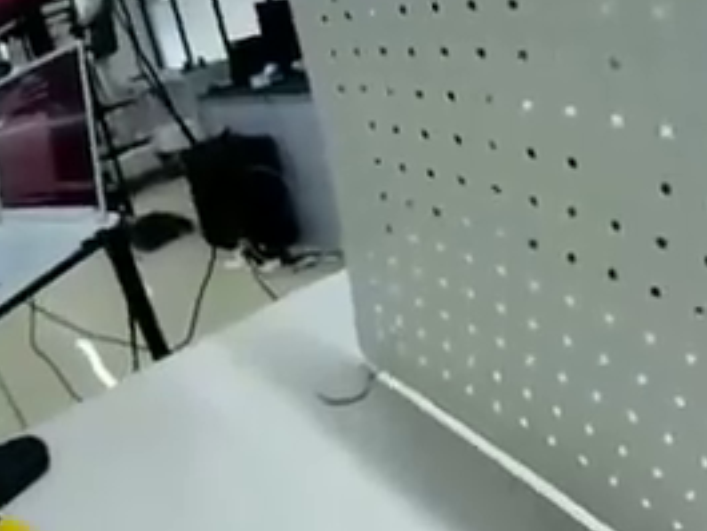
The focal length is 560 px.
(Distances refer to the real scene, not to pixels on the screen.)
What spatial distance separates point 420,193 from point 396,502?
213mm

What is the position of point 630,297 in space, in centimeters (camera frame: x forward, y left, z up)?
(26.2, -14.1, -0.9)

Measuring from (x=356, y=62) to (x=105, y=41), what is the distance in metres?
2.88

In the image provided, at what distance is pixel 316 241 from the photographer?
262.1 centimetres

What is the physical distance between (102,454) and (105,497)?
5.9 centimetres

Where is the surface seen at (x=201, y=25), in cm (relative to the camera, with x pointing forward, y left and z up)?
(527.1, 139.9, 251.7)

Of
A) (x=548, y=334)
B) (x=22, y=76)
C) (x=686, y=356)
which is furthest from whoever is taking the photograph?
(x=22, y=76)

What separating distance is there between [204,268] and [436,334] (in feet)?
8.17

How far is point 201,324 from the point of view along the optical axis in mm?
2266

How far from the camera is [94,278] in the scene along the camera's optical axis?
9.782 feet

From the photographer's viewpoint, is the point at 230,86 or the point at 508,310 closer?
the point at 508,310

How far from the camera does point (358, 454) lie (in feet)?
1.38

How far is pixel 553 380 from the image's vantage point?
0.33m

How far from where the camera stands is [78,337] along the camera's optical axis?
2.40 meters

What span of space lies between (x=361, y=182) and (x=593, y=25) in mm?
225

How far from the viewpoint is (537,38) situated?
24.9 cm

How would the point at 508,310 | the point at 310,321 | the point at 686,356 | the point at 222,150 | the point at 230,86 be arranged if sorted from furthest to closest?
the point at 230,86 > the point at 222,150 > the point at 310,321 > the point at 508,310 > the point at 686,356

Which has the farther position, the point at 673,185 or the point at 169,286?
the point at 169,286

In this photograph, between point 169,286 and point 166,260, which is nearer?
point 169,286

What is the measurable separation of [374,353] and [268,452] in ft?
0.42

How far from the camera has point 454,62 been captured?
29.7 cm

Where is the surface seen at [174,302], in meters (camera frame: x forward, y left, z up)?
(2.483, 0.813, -0.162)

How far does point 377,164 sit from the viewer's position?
392mm
